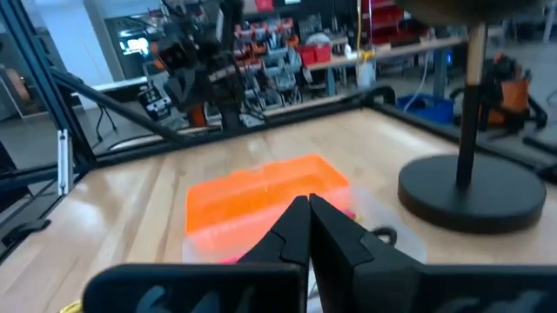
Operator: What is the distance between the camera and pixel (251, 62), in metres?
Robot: It's 2.181 m away.
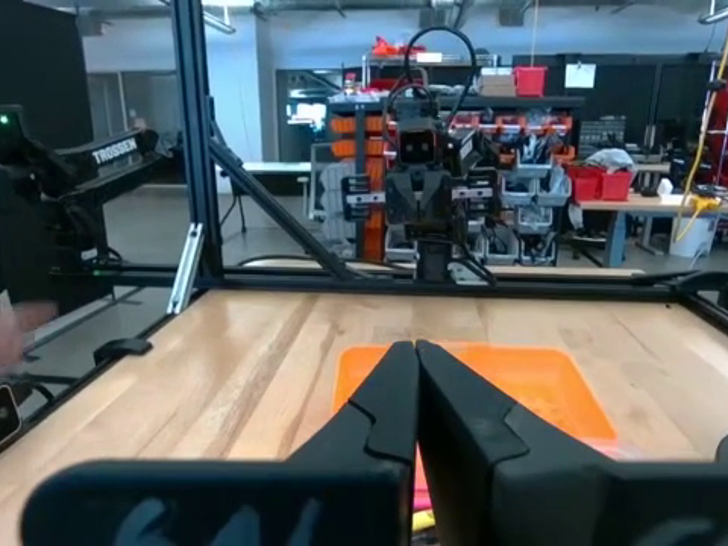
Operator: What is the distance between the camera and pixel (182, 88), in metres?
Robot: It's 0.708 m away.
